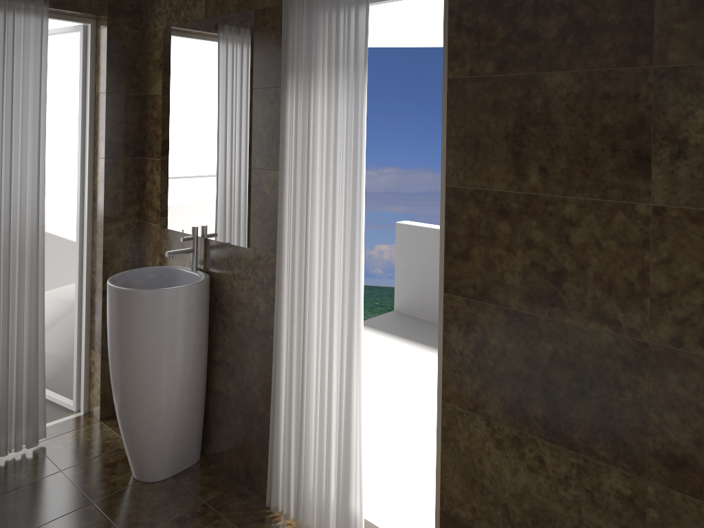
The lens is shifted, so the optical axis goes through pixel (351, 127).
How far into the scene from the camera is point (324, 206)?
233cm

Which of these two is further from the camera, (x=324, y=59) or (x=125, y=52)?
(x=125, y=52)

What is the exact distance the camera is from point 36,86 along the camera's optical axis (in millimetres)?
2929

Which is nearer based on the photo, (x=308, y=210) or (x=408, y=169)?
(x=308, y=210)

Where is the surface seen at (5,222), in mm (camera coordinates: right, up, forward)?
(-1654, -454, 2838)

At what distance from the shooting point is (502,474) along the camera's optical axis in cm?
182

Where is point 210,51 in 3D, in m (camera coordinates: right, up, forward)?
(-0.69, 0.37, 2.90)

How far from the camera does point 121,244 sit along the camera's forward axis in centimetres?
330

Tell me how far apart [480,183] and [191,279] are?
5.44 feet

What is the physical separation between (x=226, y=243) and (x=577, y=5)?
73.8 inches

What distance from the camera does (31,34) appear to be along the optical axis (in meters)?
2.94

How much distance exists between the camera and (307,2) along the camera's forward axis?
239cm

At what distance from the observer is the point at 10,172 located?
2849mm

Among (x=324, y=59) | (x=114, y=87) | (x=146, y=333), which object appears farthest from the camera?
(x=114, y=87)

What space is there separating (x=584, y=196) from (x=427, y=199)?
49.3 feet

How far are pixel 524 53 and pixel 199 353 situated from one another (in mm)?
1979

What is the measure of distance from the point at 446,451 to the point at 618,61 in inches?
53.3

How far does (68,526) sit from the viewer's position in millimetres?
2379

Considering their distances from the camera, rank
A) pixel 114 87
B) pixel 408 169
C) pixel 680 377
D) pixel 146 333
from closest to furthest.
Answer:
1. pixel 680 377
2. pixel 146 333
3. pixel 114 87
4. pixel 408 169

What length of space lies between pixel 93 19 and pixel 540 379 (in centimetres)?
288

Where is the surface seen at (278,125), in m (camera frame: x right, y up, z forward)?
(-0.32, 0.01, 2.56)

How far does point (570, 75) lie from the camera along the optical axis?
5.54 feet

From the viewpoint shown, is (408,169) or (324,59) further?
(408,169)
